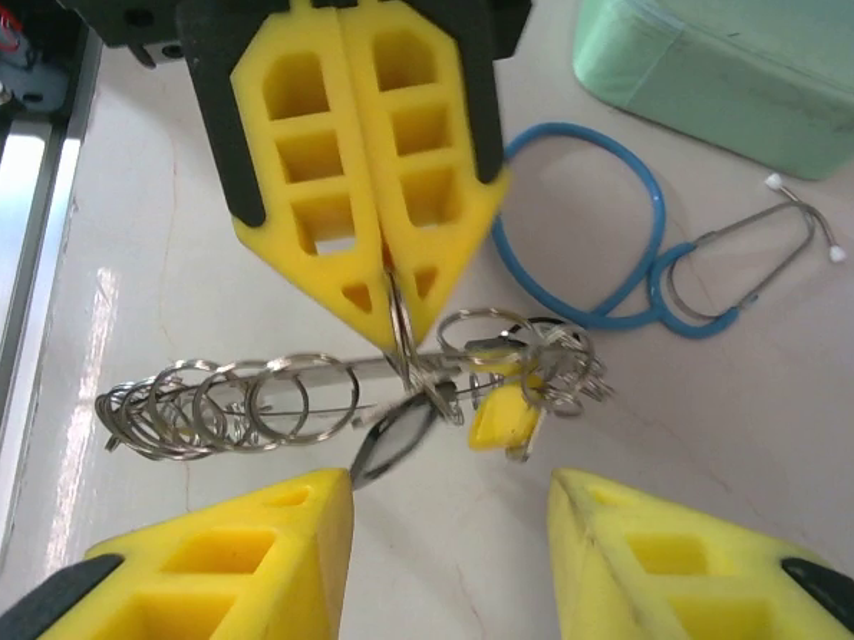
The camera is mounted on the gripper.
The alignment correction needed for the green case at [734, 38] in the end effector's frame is 8 in to the right and 2 in up.
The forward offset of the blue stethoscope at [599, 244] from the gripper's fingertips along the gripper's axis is 12 in.
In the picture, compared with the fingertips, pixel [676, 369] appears higher.
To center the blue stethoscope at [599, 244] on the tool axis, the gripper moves 4 in to the right and 3 in down.
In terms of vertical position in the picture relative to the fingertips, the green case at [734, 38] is further up.
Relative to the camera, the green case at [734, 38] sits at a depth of 15 in.
